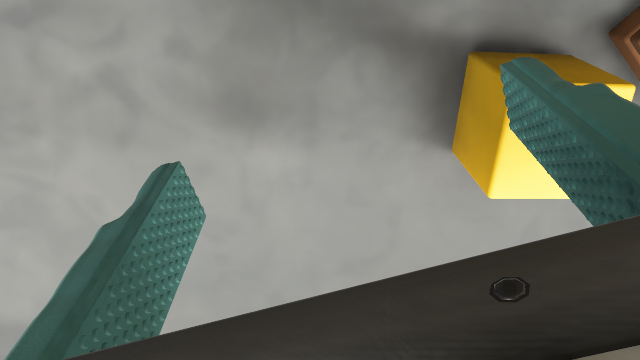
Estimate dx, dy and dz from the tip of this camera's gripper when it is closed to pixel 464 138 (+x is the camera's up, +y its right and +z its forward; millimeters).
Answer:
(6, 56, 52)

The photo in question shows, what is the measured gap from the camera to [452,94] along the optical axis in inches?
9.55

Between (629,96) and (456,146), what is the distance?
0.072 m

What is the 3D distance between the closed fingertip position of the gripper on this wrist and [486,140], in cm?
6.5

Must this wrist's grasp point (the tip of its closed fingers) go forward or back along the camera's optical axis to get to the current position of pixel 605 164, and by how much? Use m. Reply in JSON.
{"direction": "back", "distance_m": 0.079}

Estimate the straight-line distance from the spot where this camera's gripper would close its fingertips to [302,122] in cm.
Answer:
6.0

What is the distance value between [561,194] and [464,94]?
5.9 centimetres

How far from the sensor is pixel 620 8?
0.763 feet

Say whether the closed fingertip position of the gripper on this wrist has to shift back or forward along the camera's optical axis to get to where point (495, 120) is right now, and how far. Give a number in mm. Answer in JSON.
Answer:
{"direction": "forward", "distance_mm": 21}

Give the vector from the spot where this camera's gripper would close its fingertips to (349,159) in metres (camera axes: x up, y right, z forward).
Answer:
(-0.002, 0.006, 0.067)

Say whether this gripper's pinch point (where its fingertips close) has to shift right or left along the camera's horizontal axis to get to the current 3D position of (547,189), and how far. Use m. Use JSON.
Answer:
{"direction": "right", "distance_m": 0.082}

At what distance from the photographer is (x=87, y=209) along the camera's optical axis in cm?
25.1

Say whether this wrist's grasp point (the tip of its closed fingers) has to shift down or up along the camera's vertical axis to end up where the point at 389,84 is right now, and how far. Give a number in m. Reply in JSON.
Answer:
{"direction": "up", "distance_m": 0.030}

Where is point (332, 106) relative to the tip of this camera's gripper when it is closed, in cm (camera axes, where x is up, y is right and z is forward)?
(2.1, -0.2, 5.5)

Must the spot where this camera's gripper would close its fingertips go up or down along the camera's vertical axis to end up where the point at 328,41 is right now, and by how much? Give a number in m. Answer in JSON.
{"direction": "up", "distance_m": 0.046}

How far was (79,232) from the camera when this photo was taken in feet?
0.839

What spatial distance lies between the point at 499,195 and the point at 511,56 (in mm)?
61

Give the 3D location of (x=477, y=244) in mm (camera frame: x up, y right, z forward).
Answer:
(-34, 82, 281)

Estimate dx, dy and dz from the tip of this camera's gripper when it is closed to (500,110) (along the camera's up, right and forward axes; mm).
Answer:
(14, 60, 17)

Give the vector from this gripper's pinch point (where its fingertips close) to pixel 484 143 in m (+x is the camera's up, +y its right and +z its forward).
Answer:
(0.003, 0.058, 0.031)
